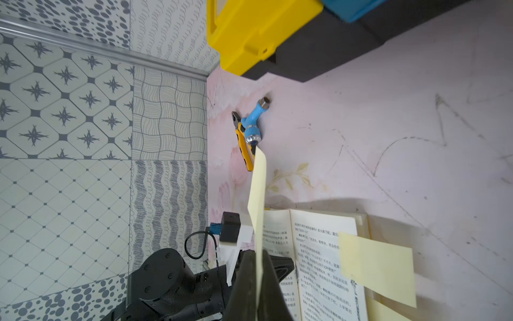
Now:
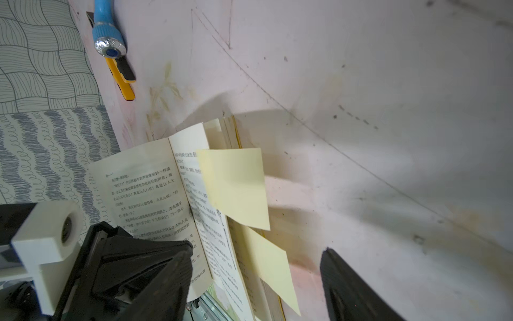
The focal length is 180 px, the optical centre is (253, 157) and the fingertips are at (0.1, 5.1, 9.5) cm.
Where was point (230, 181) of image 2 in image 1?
[378, 264]
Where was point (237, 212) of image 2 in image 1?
[382, 288]
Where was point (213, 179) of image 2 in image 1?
[357, 258]
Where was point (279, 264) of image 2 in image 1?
out of view
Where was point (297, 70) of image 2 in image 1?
[435, 207]
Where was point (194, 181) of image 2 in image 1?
[320, 251]
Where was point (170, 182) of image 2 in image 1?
[285, 243]
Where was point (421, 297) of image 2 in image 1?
out of view
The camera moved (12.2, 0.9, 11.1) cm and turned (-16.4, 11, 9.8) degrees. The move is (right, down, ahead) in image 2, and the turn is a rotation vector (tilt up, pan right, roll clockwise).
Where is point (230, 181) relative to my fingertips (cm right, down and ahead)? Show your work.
Match in image 1: (378, 264)
Lens distortion: small
Corrected for the turn = (378, 264) rotated by (16.4, -11, -9.8) degrees = (333, 181)
Parallax in x = 333 - 230 = 103 px
Pixels from centre = 333 - 253 = 80 px
Depth = (focal length * move right - pixels from centre * move ahead) / parallax = (180 * 12.2 - 80 * 11.1) / 103 = (2196 - 888) / 103 = 1308 / 103 = 12.7 cm
Right of the camera = (x - centre x) * depth / focal length = (230 - 253) * 12.7 / 180 = -1.6 cm
Down from the camera = (y - centre y) * depth / focal length = (181 - 157) * 12.7 / 180 = 1.7 cm
From the fingertips = (right, down, depth) - fingertips = (-1.6, 1.7, 12.7) - (0.1, 5.1, 9.5) = (-1.7, -3.4, 3.2) cm
Between the fingers? no
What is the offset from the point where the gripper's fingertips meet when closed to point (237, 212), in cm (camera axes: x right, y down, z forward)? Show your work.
Match in image 1: (382, 288)
Lens distortion: small
Corrected for the turn = (382, 288) rotated by (16.4, -11, -9.8) degrees = (335, 197)
Parallax in x = 335 - 237 = 98 px
Pixels from centre = 335 - 253 = 82 px
Depth = (focal length * move right - pixels from centre * move ahead) / parallax = (180 * 12.2 - 82 * 11.1) / 98 = (2196 - 910.2) / 98 = 1285.8 / 98 = 13.1 cm
Right of the camera: about -1.2 cm
Down from the camera: about 3.8 cm
From the fingertips = (right, down, depth) - fingertips = (-1.2, 3.8, 13.1) - (0.1, 5.1, 9.5) = (-1.3, -1.3, 3.6) cm
Between the fingers? no
